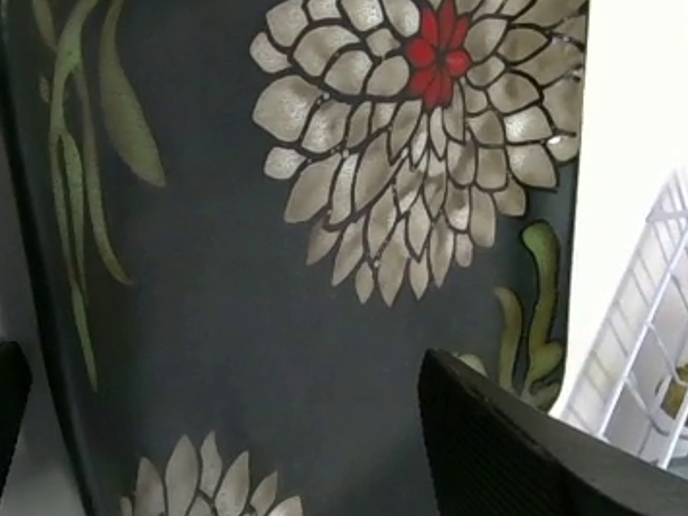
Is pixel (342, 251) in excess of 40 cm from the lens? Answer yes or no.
No.
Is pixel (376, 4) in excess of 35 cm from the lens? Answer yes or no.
No.
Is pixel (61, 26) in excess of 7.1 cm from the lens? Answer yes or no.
Yes.
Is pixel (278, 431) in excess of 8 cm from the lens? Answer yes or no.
Yes.
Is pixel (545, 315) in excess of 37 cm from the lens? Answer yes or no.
No.
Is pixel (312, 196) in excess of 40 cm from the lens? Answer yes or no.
No.
